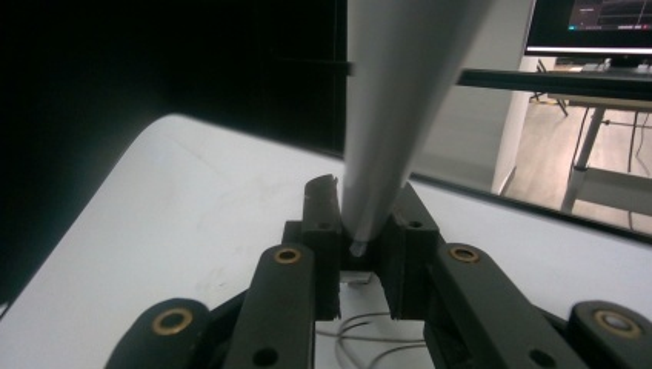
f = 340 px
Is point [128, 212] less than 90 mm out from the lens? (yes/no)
No.
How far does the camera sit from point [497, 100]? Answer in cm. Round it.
Point [497, 100] lies at roughly 141 cm from the camera.
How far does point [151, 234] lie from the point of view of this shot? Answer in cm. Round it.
In this image, the depth of point [151, 234] is roughly 18 cm.
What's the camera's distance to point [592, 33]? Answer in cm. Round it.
Measured from the camera, point [592, 33] is 116 cm away.
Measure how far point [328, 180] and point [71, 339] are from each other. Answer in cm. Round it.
The 3D distance between point [328, 180] and point [71, 339] comes to 16 cm.
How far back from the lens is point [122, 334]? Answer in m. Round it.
The estimated depth of point [122, 334] from the camera is 0.15 m.
